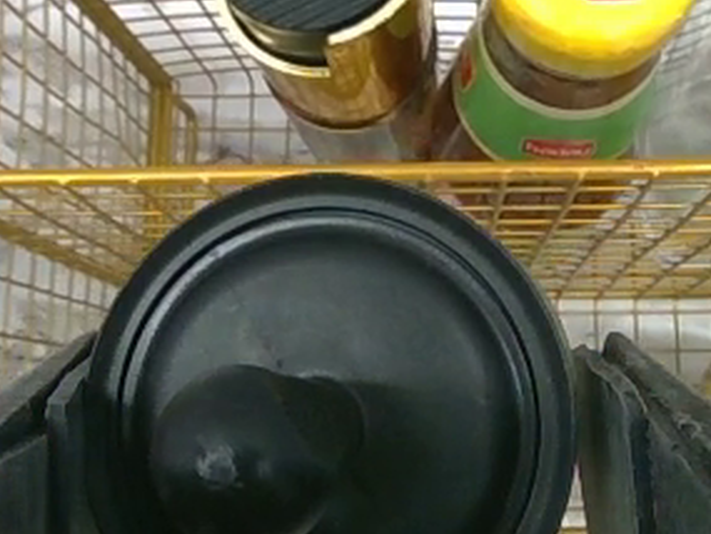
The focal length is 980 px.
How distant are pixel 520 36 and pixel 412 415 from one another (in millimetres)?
66

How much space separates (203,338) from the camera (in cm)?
12.3

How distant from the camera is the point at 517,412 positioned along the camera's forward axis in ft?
0.403

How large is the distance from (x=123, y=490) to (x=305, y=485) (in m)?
0.036

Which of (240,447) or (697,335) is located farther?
(697,335)

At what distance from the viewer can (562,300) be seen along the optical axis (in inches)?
13.95

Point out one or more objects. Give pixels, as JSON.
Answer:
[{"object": "gold wire rack", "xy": [432, 178]}, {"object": "round black cap", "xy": [330, 370]}]

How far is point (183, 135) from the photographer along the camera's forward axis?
383 millimetres

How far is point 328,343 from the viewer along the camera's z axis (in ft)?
0.400

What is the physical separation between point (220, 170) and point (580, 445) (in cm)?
7.8

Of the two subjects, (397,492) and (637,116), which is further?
(637,116)

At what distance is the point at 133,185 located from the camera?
176 millimetres

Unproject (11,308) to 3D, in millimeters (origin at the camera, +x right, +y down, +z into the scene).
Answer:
(-133, 16, 384)

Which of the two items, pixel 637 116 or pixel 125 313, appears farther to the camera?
pixel 637 116

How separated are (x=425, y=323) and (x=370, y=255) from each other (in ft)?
0.036

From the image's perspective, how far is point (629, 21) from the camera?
0.472ft

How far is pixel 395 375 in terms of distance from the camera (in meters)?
0.122

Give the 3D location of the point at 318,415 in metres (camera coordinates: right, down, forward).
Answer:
(-0.004, 0.016, 0.105)
